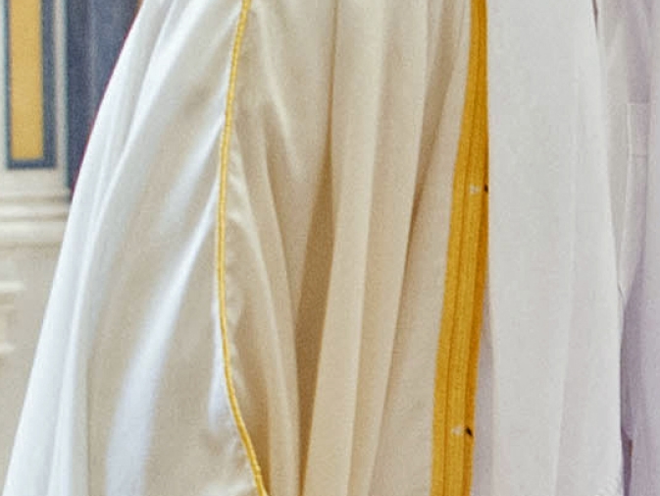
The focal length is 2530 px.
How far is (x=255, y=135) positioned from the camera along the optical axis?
1750 mm

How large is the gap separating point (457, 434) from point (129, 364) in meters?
0.24

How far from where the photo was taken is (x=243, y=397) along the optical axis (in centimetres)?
174

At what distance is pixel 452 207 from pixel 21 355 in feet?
13.3

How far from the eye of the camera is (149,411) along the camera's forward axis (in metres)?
1.74

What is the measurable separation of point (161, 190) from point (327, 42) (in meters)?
0.15

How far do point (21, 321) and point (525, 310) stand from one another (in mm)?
4070

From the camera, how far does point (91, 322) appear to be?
1777 mm

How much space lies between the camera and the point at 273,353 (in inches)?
68.7

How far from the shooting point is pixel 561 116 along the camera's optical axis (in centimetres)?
183

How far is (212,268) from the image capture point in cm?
173

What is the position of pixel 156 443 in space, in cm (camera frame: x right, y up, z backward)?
(-12, -13, -174)

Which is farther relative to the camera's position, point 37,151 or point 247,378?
point 37,151

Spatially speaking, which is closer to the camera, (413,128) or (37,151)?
(413,128)

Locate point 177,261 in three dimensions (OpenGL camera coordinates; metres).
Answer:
(-0.10, -0.01, -1.75)

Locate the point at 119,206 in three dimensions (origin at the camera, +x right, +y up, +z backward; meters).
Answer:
(-0.15, 0.03, -1.78)

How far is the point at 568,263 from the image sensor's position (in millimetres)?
1841

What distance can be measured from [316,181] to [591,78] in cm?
24

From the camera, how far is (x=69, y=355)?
5.92ft

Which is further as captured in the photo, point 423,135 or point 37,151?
point 37,151

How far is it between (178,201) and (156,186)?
23 mm
